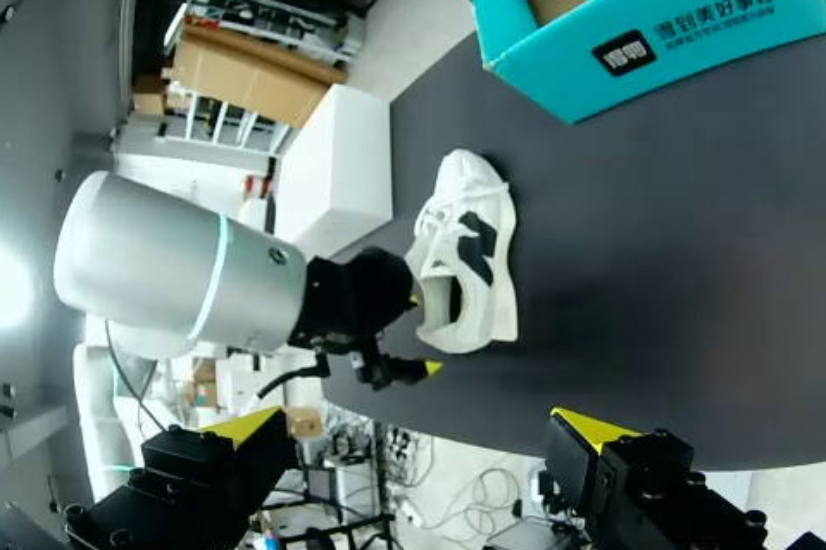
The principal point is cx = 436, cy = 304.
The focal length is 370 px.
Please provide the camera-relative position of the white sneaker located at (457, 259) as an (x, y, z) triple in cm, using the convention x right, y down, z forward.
[4.4, -3.2, 43.6]
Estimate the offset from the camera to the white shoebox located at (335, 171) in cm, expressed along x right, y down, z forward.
[-16.0, -21.6, 65.2]
